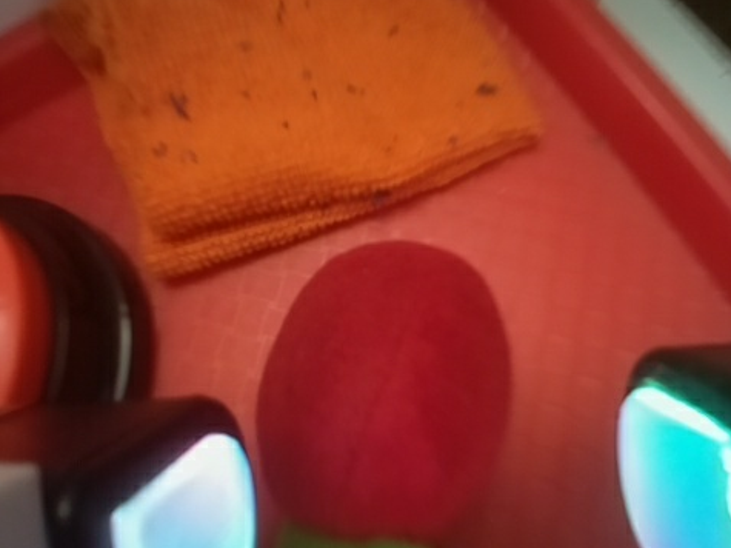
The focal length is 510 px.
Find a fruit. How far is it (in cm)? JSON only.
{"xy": [382, 385], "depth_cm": 7.9}
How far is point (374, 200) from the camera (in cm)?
12.7
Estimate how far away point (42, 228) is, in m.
0.107
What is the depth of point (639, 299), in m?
0.129
